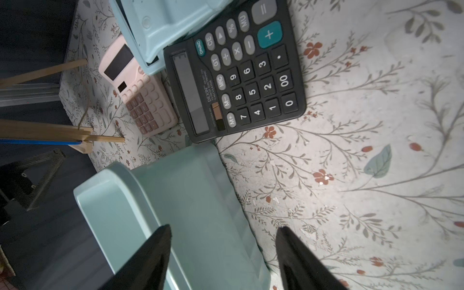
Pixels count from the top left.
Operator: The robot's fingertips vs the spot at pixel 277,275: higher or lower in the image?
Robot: higher
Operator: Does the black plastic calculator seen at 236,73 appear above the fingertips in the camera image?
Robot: yes
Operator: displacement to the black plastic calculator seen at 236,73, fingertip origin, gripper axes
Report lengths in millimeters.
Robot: 11 to the right, 71 up and 132 forward
